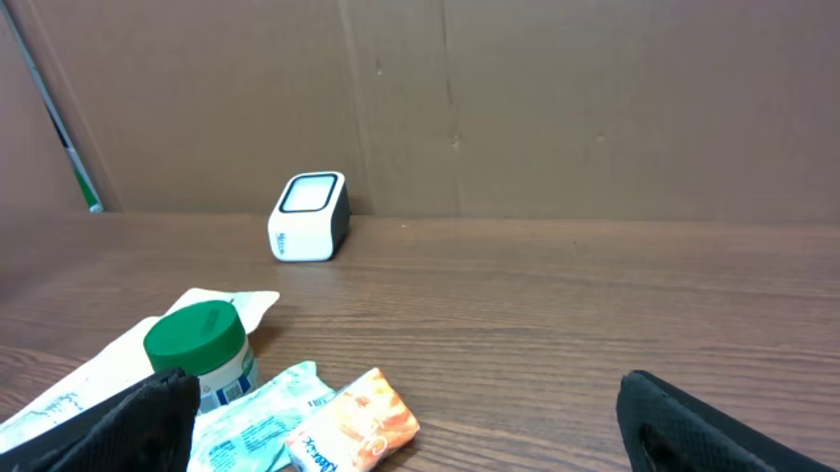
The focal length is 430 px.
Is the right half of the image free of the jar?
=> yes
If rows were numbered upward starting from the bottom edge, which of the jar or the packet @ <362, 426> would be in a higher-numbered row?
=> the jar
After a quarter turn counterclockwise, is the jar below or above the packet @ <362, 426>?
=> below
